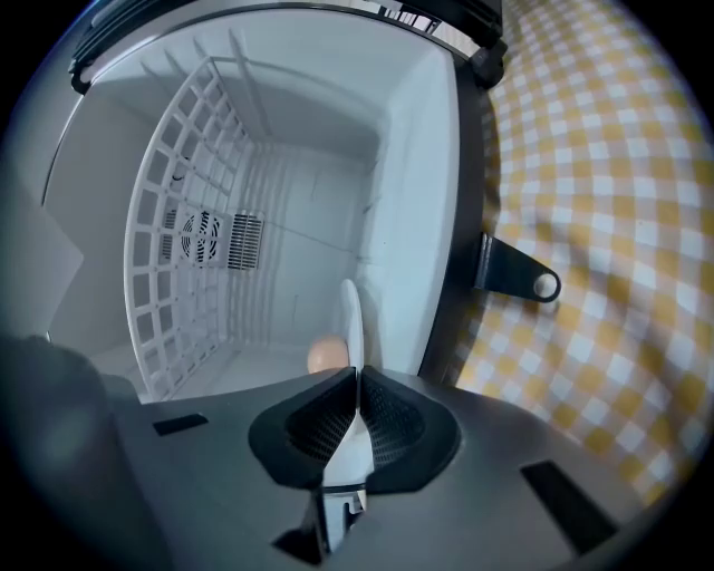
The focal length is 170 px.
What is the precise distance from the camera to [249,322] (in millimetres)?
252

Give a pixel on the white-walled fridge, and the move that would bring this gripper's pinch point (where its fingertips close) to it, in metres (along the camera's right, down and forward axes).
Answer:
(413, 222), offset (0.041, -0.092, -0.007)

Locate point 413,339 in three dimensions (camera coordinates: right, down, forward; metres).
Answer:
(0.029, 0.030, 0.088)

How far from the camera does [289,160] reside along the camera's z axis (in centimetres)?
22.4

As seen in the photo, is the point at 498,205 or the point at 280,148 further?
the point at 280,148

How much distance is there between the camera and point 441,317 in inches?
3.22

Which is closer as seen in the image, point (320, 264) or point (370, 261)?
point (370, 261)

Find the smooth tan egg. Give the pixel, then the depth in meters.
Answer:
(327, 355), 0.139 meters

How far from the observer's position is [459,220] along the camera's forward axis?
0.249ft

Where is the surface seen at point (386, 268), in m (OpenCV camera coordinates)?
(0.020, -0.013, 0.126)

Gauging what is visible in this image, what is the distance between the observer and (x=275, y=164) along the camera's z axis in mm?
221

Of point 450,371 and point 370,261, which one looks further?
point 370,261

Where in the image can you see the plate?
[350, 317]

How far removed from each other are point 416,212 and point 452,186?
27 mm

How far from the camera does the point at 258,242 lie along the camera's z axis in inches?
9.44

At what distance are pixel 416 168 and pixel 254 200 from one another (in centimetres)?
24.8

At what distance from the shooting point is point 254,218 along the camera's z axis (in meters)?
0.232

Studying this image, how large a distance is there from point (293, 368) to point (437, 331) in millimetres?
221

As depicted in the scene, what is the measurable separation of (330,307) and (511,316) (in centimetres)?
24.0

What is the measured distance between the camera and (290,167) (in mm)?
227
